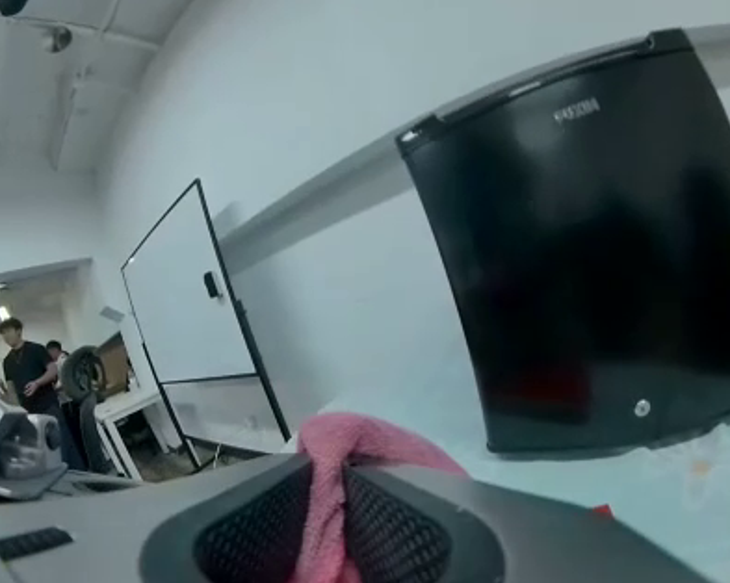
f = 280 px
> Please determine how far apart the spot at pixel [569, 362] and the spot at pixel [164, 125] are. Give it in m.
2.07 meters
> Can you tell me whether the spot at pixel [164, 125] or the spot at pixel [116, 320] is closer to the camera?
the spot at pixel [164, 125]
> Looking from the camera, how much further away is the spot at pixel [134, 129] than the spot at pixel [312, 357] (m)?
0.21 meters
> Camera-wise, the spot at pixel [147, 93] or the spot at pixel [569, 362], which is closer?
the spot at pixel [569, 362]
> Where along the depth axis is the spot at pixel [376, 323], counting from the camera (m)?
1.10 meters
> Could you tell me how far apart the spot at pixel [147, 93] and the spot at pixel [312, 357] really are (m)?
2.08 meters
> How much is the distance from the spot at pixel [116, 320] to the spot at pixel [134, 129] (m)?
1.82 meters
